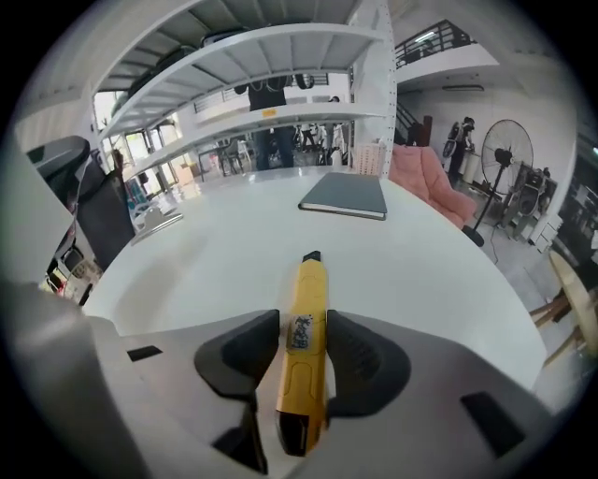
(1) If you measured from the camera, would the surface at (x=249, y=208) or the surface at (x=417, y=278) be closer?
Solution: The surface at (x=417, y=278)
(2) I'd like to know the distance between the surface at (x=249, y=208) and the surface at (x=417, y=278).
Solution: 33.9 centimetres
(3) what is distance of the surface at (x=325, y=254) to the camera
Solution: 18.7 centimetres
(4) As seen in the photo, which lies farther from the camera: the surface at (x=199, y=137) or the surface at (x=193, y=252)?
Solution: The surface at (x=199, y=137)
